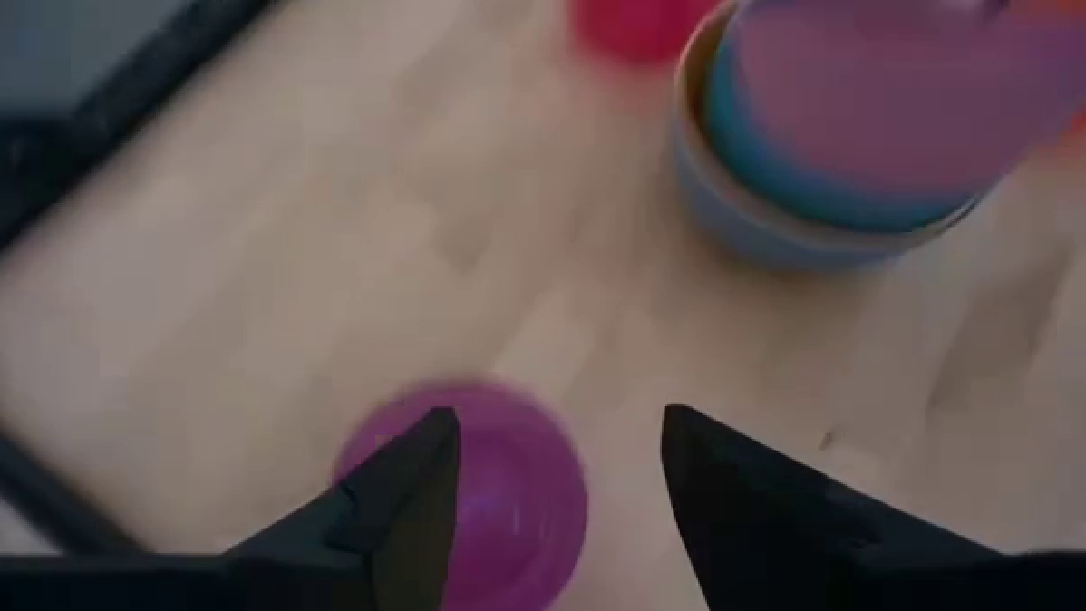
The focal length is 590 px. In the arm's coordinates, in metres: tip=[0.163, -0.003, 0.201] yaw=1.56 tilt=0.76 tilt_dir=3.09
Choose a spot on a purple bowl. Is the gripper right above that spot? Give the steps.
Purple bowl: at (492, 499)
Going straight down, the gripper lands at: (516, 532)
Offset right in the image ≈ -0.012 m
Offset up in the image ≈ 0.017 m
Image right, in the arm's axes = (cos(yaw), sin(yaw)) = (cos(1.56), sin(1.56)) = (0.011, 1.000)
Image up, in the arm's axes = (-sin(yaw), cos(yaw)) = (-1.000, 0.011)
Move = offset right × image right + offset up × image up = -0.012 × (0.011, 1.000) + 0.017 × (-1.000, 0.011) = (-0.017, -0.012) m
New position = tip + move = (0.163, -0.003) + (-0.017, -0.012) = (0.146, -0.015) m
Distance to move = √((-0.017)² + (-0.012)²) = 0.021 m
Lined up (within 0.02 m)? 0.021 ≥ 0.02, so no
